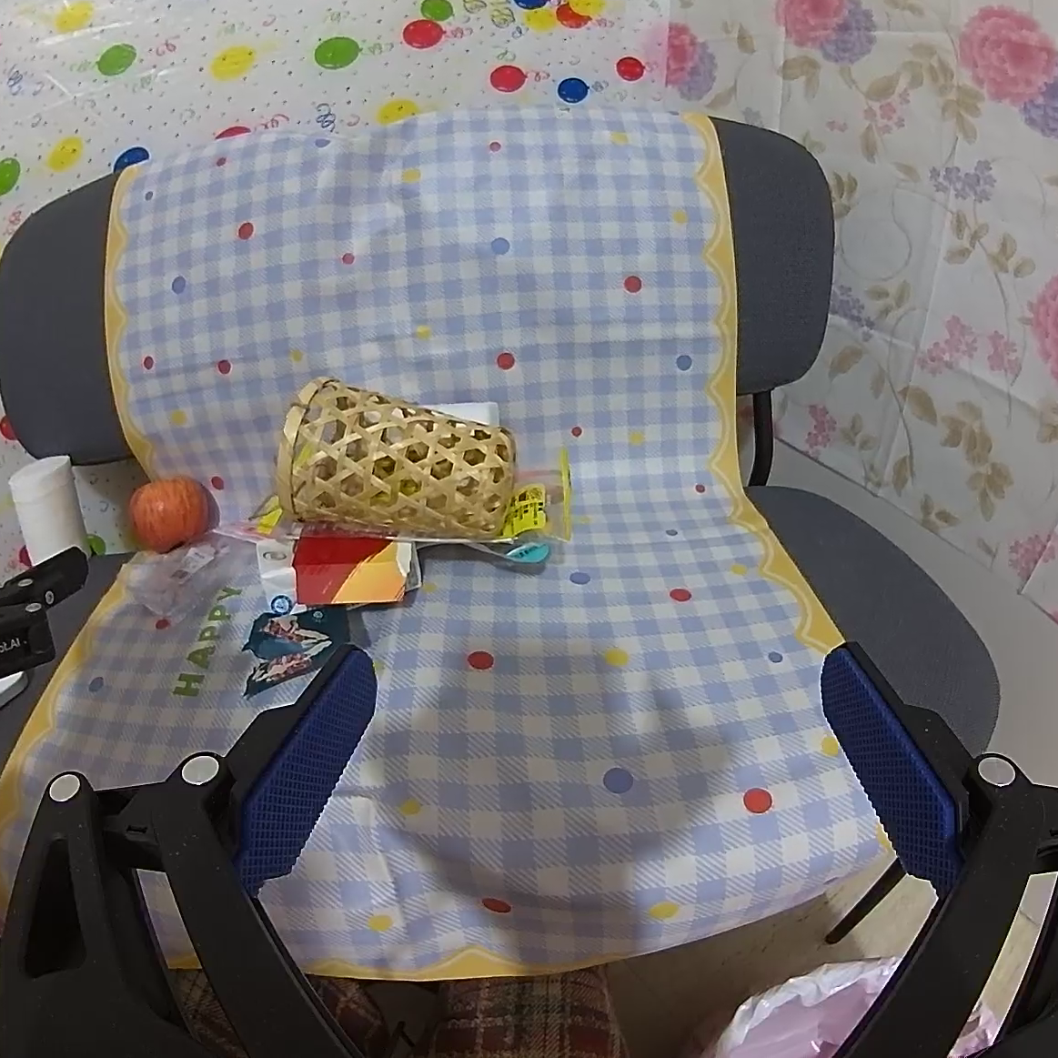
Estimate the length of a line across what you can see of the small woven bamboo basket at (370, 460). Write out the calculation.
Physical span ≈ 7.7 cm
Opposite edges: (380, 529), (411, 403)
Apparent span = √((411 − 380)² + (529 − 403)²) = 130 px
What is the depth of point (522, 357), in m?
0.47
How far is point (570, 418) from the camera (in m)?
0.51
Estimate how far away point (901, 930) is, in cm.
49.9
